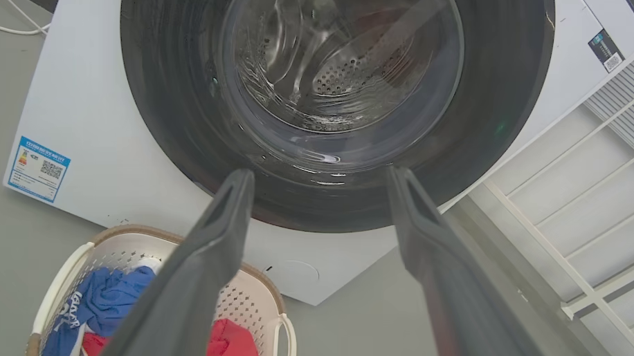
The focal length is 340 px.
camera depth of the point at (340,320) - 82.1 cm
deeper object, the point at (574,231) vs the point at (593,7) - the point at (574,231)
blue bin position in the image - not in the image
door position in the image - (172,88)
